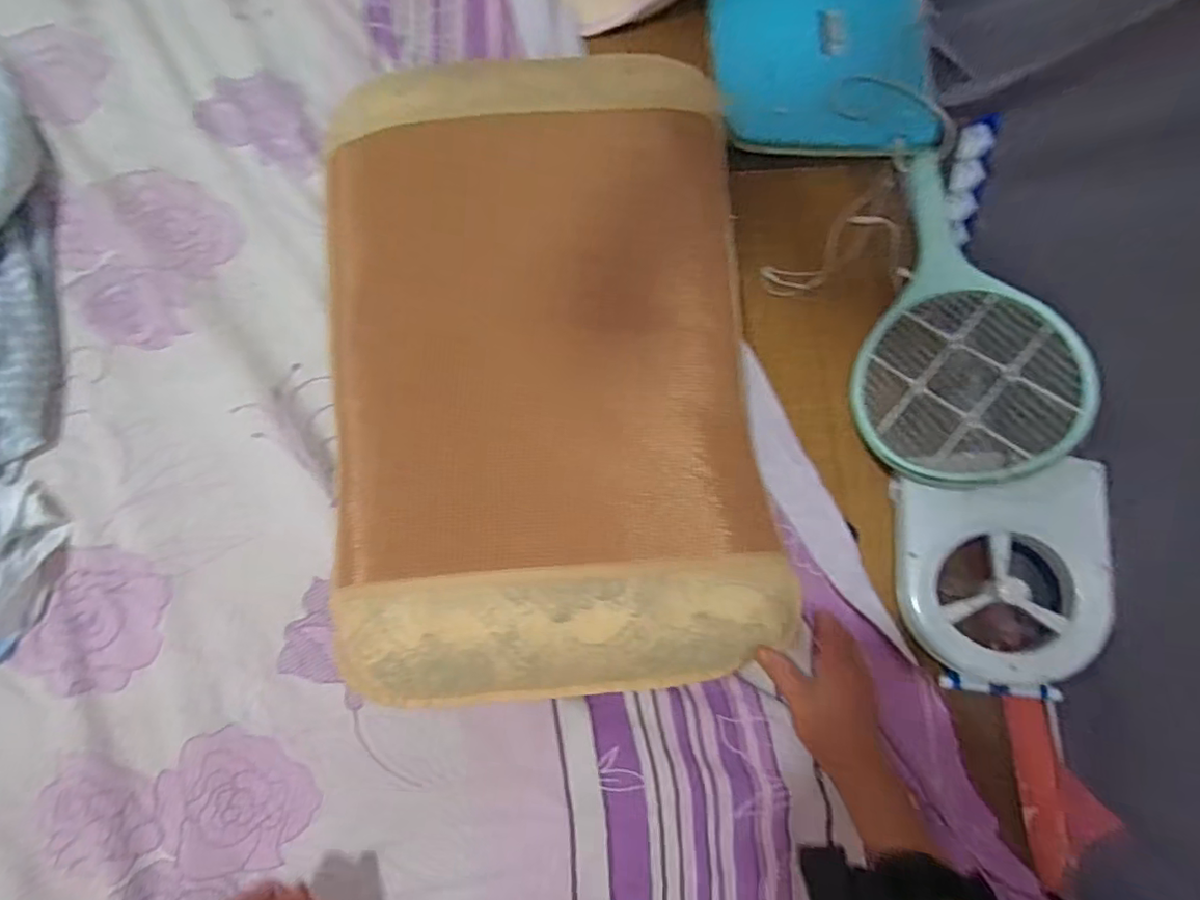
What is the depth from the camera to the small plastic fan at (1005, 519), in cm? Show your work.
Opposite edges: (1032, 475), (1031, 695)
True size across the view ~ 21.7 cm
Apparent size = sqrt((1032 - 1031)**2 + (695 - 475)**2) = 220 px
Focal length ~ 580 px
Distance from the camera = focal length * true size / apparent size = 580 * 21.7 / 220 = 57.2 cm
